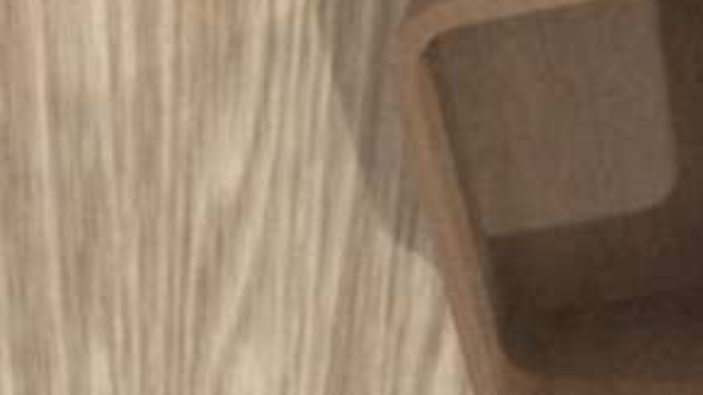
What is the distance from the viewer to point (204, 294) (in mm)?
317

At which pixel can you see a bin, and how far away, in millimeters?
(621,168), 269 millimeters

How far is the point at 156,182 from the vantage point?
0.30 meters

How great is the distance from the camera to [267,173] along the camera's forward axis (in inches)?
11.47

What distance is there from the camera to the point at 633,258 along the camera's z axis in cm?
28.3

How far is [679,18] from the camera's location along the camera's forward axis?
24.4 centimetres

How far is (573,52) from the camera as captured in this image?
0.831 ft

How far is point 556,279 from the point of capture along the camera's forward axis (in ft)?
0.96
